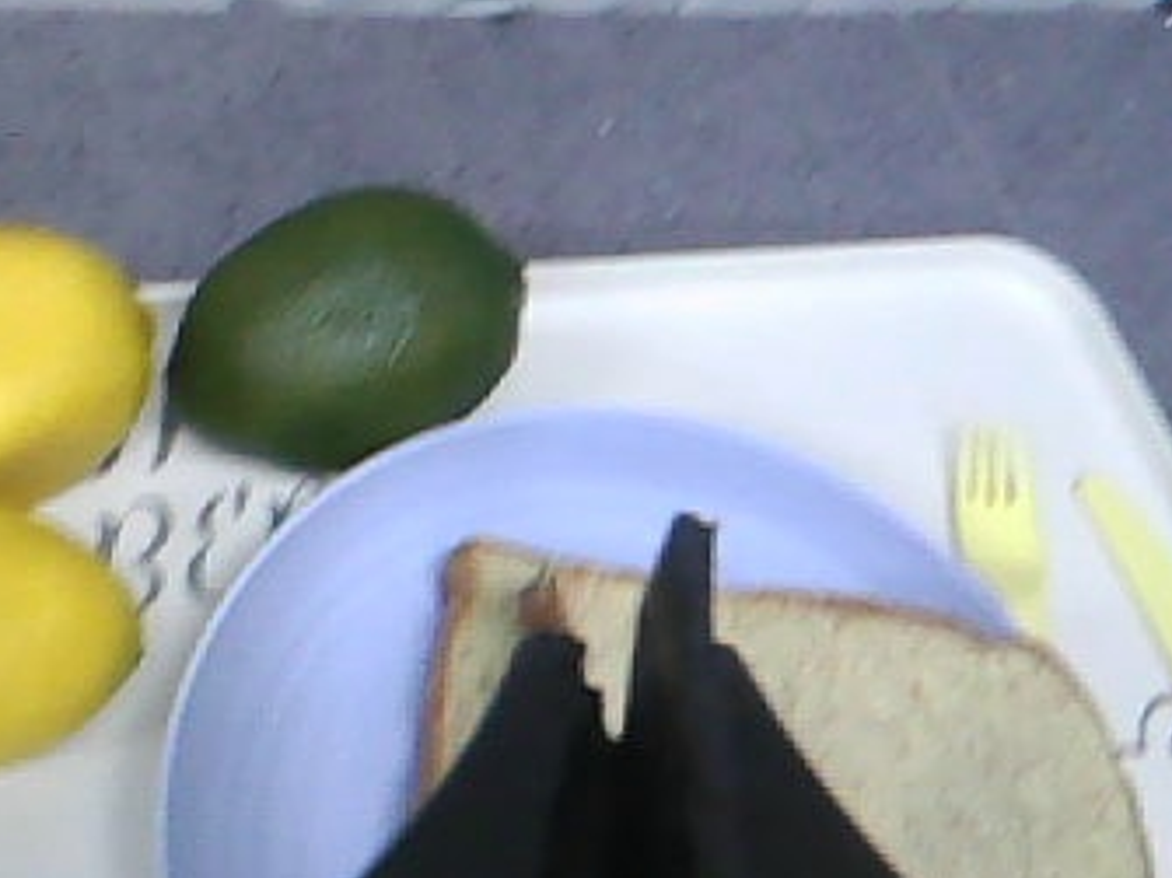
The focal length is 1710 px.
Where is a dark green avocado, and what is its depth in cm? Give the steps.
Position in the image: (344, 323)
Endpoints: (169, 406), (511, 252)
Size in the image = sqrt((511 - 169)^2 + (406 - 252)^2) = 375 px
True size: about 8.8 cm
Distance = focal length * true size / size in the image = 1710 * 8.8 / 375 = 40.1 cm
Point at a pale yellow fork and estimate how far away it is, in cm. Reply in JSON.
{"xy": [1002, 533], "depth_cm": 48.7}
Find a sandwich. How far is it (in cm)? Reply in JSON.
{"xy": [960, 802], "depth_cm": 37.2}
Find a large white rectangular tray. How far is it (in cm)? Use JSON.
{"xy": [680, 330], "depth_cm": 49.4}
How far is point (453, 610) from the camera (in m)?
0.398
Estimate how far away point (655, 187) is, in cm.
52.9
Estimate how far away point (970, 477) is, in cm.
49.4
